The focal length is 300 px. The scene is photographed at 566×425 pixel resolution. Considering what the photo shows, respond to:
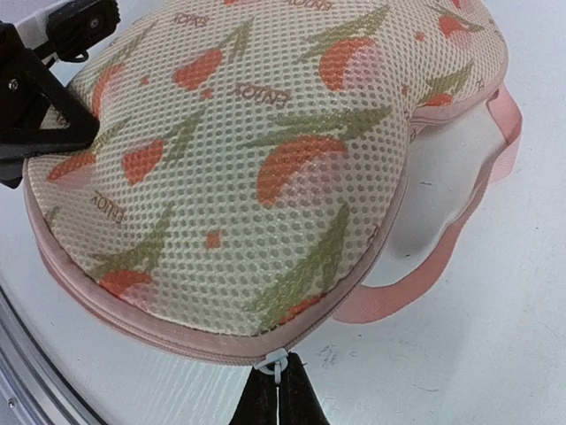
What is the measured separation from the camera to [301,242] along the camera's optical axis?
0.299 ft

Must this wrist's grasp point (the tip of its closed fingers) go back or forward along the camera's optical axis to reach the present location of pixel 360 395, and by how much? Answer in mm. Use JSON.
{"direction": "forward", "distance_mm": 47}

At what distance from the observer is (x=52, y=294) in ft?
0.701

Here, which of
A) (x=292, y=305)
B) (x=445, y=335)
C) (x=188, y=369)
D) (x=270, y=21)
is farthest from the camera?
(x=188, y=369)

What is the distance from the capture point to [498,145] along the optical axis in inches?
6.09

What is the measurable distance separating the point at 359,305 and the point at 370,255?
0.072 metres

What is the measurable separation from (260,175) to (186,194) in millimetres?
27

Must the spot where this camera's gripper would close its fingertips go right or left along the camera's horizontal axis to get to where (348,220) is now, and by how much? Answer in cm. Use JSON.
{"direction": "right", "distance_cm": 2.2}

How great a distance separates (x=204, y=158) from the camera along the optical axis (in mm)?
104

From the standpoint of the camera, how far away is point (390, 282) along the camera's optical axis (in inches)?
6.04

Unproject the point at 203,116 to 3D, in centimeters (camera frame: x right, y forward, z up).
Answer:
(-2.8, 10.9, 3.7)

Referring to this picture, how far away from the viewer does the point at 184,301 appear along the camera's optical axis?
89mm

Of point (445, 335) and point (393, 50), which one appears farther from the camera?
point (445, 335)

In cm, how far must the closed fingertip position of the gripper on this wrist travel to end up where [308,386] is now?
2.4

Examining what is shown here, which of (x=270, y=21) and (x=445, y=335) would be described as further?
(x=445, y=335)

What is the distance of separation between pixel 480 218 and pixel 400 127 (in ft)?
0.305

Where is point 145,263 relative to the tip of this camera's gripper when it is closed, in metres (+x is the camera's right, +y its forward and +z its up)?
(-0.045, 0.002, 0.034)

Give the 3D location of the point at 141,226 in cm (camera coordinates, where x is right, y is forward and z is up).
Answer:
(-4.8, 10.2, -0.5)

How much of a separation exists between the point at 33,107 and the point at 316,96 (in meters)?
0.167

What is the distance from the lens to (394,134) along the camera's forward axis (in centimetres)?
10.0

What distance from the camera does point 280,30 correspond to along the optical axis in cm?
11.2

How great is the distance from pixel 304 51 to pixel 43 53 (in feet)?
0.599

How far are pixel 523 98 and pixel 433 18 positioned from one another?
11.3 cm

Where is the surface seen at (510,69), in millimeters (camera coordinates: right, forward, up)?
(176, 163, 108)

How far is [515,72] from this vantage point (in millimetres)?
162

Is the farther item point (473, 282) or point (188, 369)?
point (188, 369)

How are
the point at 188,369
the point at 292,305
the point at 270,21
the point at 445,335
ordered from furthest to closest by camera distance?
the point at 188,369 → the point at 445,335 → the point at 270,21 → the point at 292,305
